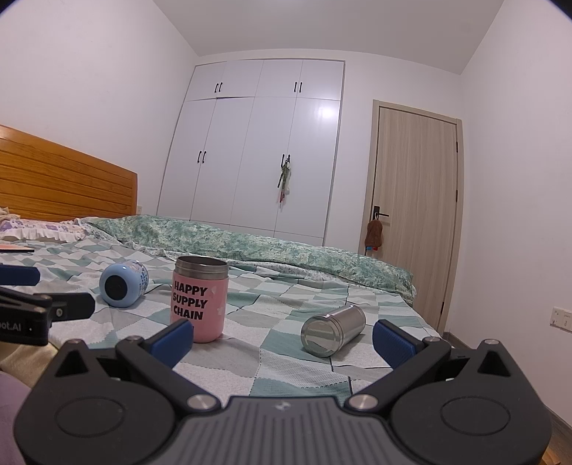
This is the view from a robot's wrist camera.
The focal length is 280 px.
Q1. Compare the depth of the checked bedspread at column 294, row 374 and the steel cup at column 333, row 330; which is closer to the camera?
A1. The checked bedspread.

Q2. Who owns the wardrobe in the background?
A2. The photograph does not show who owns the wardrobe, so this cannot be determined.

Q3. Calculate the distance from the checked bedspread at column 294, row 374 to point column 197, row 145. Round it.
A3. Around 2.8 m.

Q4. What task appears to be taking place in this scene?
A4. A gripper appears to be positioned to handle the cup-like containers on the bed.

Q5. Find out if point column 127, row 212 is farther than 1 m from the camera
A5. Yep.

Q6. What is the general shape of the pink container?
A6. Roughly cylindrical

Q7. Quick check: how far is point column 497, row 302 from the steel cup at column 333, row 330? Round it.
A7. Around 1.7 m.

